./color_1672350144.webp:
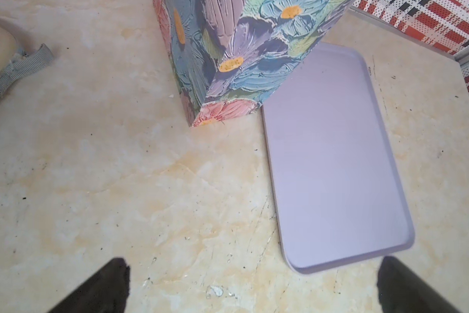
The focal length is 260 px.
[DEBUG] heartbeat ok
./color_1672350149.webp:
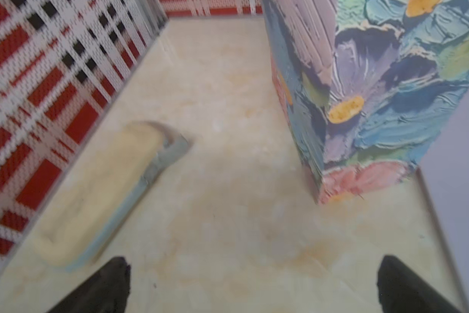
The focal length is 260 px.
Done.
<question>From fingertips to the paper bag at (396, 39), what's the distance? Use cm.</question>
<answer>13.2 cm</answer>
